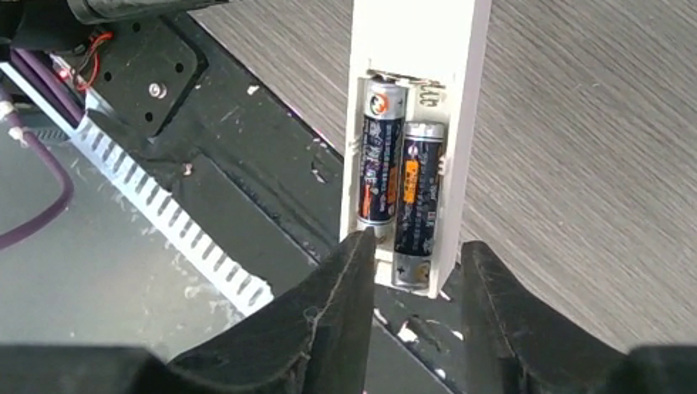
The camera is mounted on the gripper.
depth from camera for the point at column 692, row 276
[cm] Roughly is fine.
30 cm
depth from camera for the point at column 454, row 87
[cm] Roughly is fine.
14 cm
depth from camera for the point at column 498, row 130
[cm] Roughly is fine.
33 cm
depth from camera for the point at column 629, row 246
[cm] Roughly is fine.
31 cm
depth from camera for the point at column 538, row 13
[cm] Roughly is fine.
31 cm
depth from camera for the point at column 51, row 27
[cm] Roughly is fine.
38 cm
